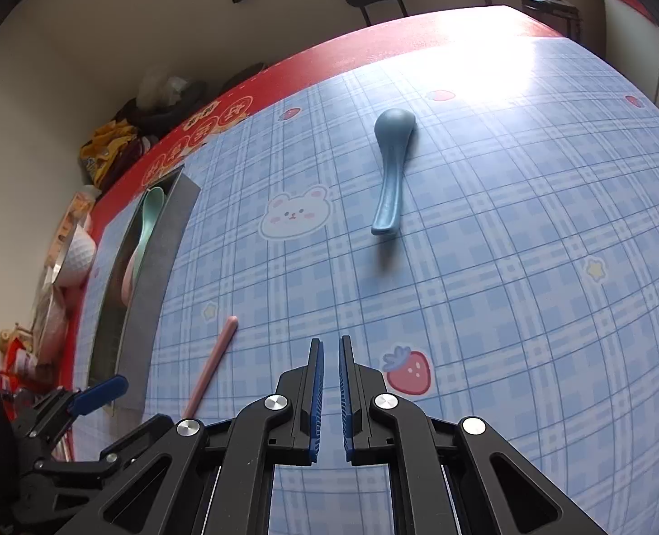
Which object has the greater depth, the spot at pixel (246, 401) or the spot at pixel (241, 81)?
the spot at pixel (241, 81)
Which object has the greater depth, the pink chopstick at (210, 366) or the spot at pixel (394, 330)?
the pink chopstick at (210, 366)
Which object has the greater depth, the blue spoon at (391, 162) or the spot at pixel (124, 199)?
the spot at pixel (124, 199)
